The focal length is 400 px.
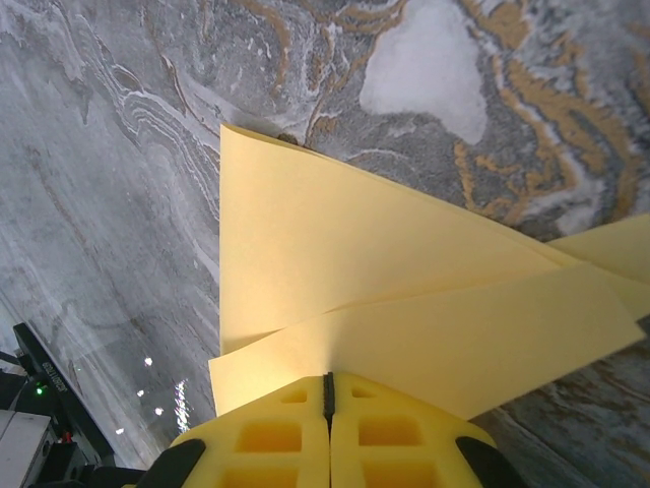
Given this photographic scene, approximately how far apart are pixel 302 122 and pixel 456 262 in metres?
0.039

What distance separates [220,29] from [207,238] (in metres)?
0.054

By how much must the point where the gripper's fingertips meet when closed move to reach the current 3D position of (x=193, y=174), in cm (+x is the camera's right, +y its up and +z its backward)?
(-3.7, 5.4, -1.4)

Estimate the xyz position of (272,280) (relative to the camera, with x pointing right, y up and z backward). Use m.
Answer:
(-0.013, -0.009, -0.097)

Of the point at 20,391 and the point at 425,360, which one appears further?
the point at 20,391

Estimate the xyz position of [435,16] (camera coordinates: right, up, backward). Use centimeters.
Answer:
(1.5, 3.1, -5.4)

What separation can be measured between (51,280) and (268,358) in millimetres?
230

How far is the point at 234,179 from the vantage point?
0.093m

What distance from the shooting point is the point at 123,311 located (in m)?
0.184

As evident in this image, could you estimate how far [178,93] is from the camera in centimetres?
10.0

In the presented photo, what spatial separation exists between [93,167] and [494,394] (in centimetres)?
15.6

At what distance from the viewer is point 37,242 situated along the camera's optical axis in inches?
10.10

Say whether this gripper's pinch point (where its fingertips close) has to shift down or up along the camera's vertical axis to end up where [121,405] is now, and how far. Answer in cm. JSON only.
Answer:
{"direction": "down", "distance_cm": 6.5}

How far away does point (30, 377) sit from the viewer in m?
0.382

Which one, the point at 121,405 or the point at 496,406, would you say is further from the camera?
the point at 121,405

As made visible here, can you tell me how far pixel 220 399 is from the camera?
13.6cm

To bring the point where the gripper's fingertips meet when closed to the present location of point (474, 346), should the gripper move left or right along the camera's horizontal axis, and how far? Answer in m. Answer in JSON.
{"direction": "right", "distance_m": 0.024}

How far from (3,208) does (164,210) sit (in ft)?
0.836

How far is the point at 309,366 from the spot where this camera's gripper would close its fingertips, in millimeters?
9

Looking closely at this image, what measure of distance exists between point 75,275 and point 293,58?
0.206 meters

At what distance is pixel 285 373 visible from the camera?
106 mm

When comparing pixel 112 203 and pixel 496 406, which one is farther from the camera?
pixel 112 203

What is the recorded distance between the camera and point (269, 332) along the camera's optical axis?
0.348ft

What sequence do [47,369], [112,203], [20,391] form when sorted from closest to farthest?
[20,391]
[112,203]
[47,369]

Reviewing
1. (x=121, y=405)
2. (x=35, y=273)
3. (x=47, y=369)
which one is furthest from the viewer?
(x=47, y=369)

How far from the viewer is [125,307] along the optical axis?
0.179 m

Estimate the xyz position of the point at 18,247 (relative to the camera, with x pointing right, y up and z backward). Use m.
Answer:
(-0.237, -0.002, -0.303)
